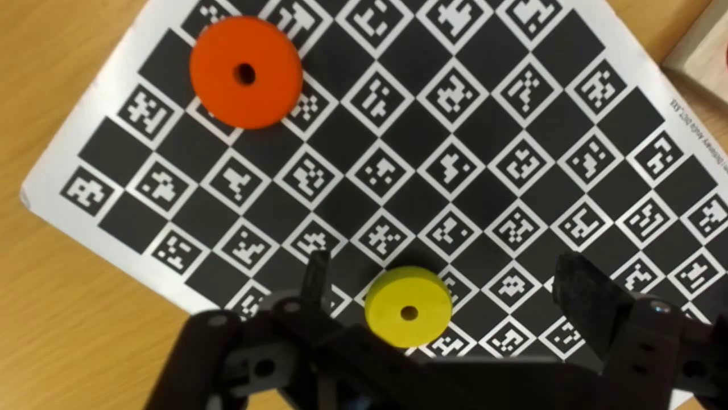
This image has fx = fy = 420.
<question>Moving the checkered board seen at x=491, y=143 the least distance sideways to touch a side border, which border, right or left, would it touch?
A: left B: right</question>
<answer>B</answer>
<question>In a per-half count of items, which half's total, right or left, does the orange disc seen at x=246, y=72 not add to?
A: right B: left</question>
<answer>A</answer>
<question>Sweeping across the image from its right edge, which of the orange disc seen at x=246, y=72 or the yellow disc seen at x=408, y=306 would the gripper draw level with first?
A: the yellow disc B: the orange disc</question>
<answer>A</answer>
